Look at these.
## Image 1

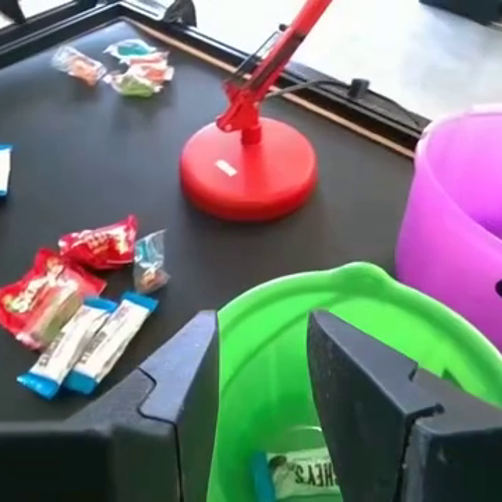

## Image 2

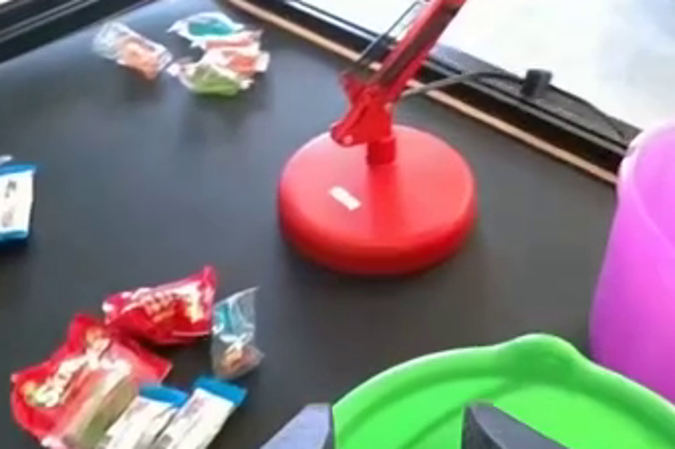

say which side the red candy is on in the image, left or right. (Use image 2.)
left
